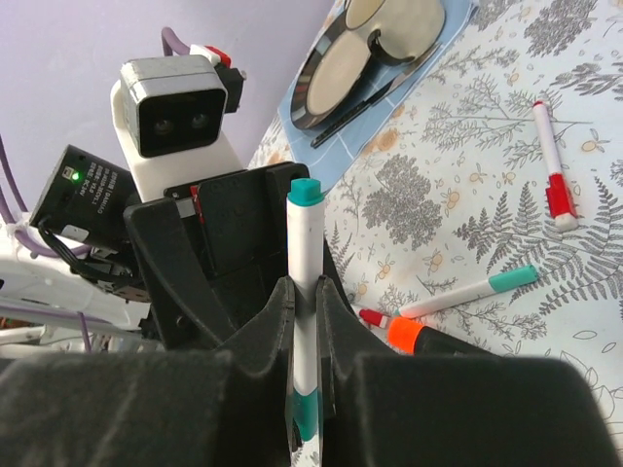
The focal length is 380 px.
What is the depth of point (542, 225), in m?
0.274
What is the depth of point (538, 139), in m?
0.299
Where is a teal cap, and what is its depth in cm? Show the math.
Position in the image: (507, 281)
Edge pixels: (491, 286), (536, 271)
Size in pixels = √((536 - 491)² + (286 - 271)²) = 47 px
True size ≈ 3.1 cm
Depth = focal length · true size / size in pixels = 380 · 3.1 / 47 = 25.1 cm
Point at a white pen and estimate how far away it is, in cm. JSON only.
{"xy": [306, 199], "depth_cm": 12.7}
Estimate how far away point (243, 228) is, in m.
0.206
